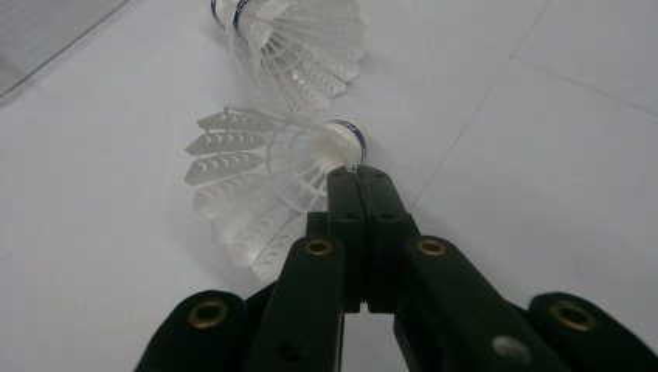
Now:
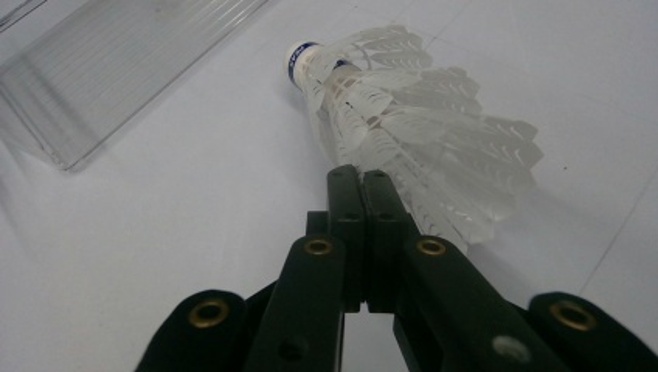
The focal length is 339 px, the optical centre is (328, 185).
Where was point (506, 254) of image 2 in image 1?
[388, 145]
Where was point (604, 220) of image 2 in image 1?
[458, 117]
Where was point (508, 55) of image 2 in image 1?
[398, 0]
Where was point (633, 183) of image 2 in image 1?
[480, 91]
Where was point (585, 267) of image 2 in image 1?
[443, 149]
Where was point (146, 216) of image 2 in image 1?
[80, 138]
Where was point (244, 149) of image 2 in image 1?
[173, 79]
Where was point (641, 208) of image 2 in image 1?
[484, 107]
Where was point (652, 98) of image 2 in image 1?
[497, 32]
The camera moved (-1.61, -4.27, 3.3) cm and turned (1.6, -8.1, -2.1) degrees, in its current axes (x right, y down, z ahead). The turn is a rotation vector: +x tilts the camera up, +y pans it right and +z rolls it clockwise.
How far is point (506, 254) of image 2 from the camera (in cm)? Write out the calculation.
Match in image 1: (388, 145)
Lens distortion: small
With the camera's turn undone = (388, 145) rotated by (-1.6, 8.1, 2.1) degrees = (440, 157)
Shift in y = 157 - 254 = -97 px
Pixels from centre = 157 - 185 = -28 px
Depth = (focal length * move down - pixels from centre * move ahead) / shift = (339 * (-4.27) - (-28) * 3.3) / (-97) = (-1447.53 - (-92.4)) / (-97) = -1355.13 / (-97) = 14.0 cm
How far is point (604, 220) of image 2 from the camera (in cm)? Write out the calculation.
Match in image 1: (458, 117)
Lens distortion: small
With the camera's turn undone = (458, 117) rotated by (-1.6, 8.1, 2.1) degrees = (518, 129)
Shift in y = 129 - 220 = -91 px
Pixels from centre = 129 - 185 = -56 px
Depth = (focal length * move down - pixels from centre * move ahead) / shift = (339 * (-4.27) - (-56) * 3.3) / (-91) = (-1447.53 - (-184.8)) / (-91) = -1262.73 / (-91) = 13.9 cm
